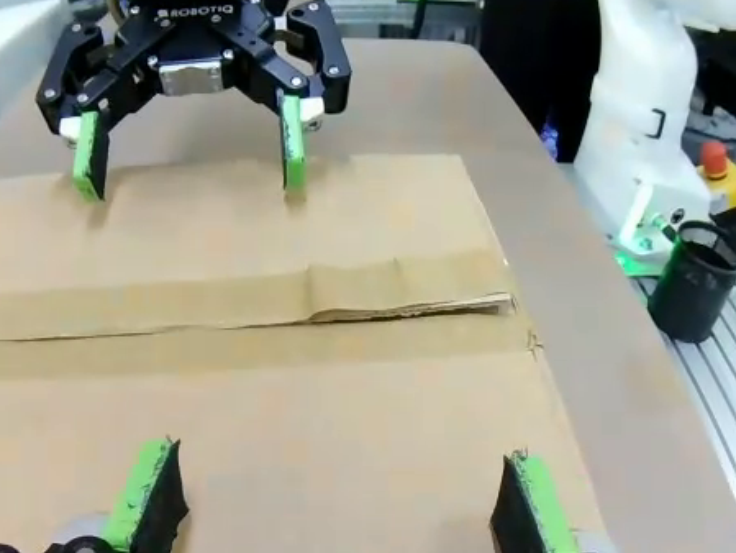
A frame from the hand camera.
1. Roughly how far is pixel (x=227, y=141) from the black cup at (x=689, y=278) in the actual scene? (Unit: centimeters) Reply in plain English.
The actual distance between pixel (x=227, y=141) and the black cup at (x=689, y=278) is close to 45.6 centimeters.
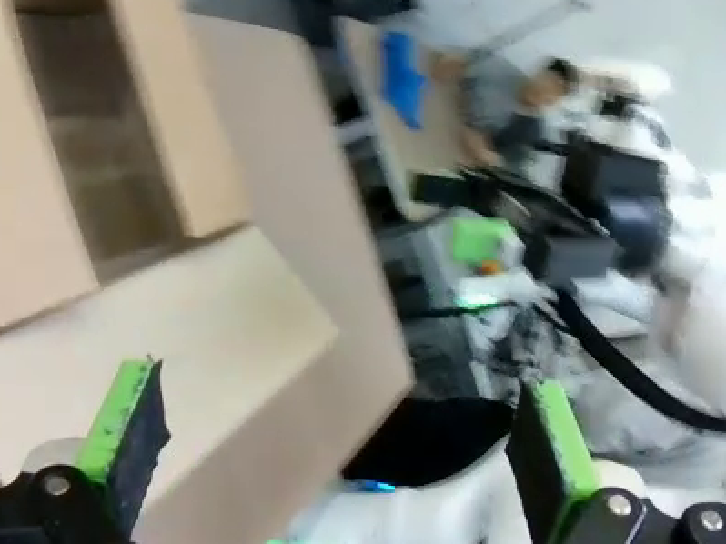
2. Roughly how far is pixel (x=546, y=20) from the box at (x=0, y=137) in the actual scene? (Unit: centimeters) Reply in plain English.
The actual distance between pixel (x=546, y=20) and the box at (x=0, y=137) is close to 284.1 centimeters.
